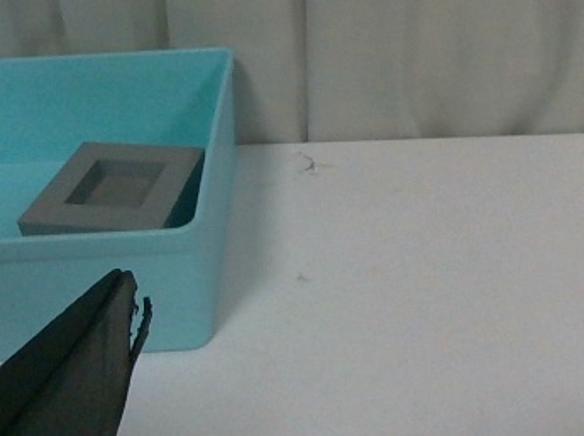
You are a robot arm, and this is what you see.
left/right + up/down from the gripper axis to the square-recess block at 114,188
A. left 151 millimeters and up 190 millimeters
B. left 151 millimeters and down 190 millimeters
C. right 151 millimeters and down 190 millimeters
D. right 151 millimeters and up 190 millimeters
B

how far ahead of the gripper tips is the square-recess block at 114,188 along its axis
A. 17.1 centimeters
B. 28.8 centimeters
B

